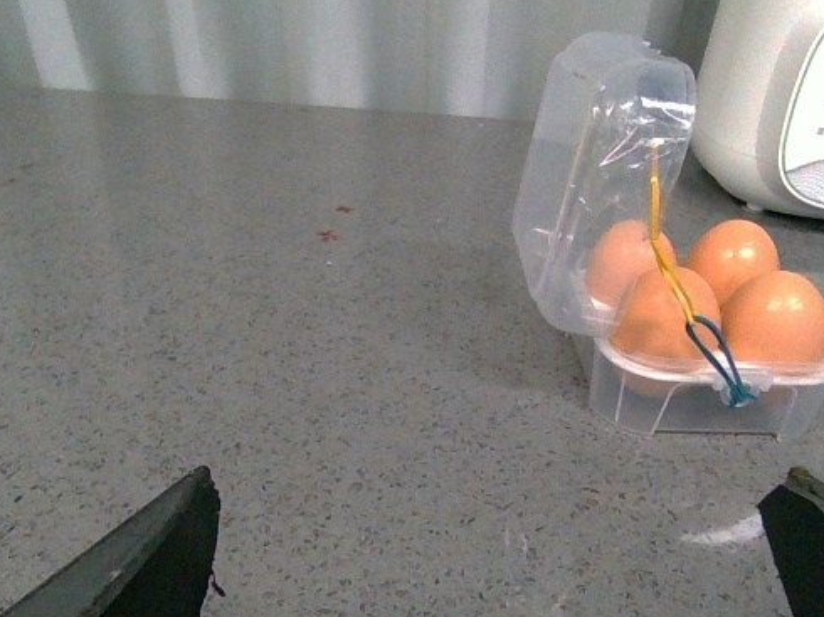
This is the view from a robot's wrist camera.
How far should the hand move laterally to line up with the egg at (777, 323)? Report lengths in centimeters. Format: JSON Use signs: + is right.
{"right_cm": 12.2}

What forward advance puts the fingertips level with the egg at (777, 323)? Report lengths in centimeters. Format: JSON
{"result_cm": 14.5}

